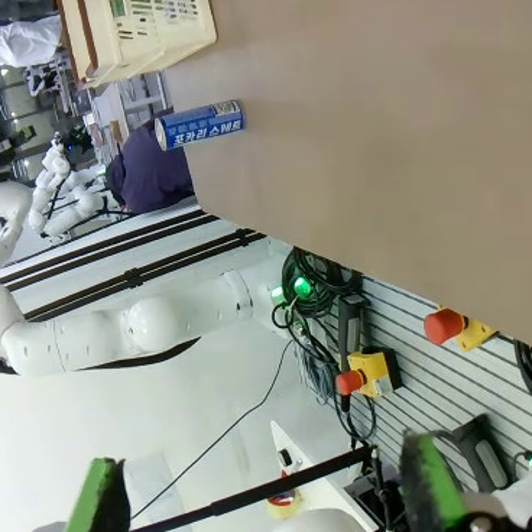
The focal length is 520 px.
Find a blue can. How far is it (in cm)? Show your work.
Location: (198, 126)
Edges: (156, 136), (243, 112)
Size in pixels = sqrt((243 - 156)^2 + (136 - 112)^2) = 90 px
Physical size ≈ 14.0 cm
Depth = focal length * physical size / size in pixels = 520 * 14.0 / 90 = 80.9 cm
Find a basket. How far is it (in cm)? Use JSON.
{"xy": [148, 9], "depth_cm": 69.4}
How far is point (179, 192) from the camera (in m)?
2.29
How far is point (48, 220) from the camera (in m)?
2.94
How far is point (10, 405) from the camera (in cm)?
162.8
